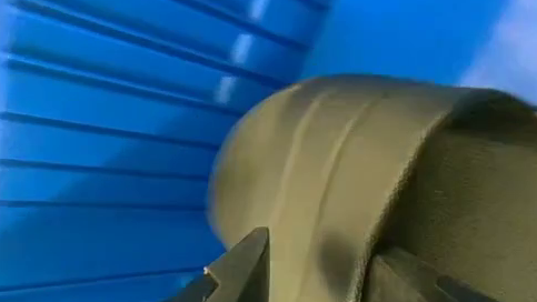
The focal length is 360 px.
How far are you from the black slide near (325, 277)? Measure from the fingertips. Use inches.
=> 0.5 in
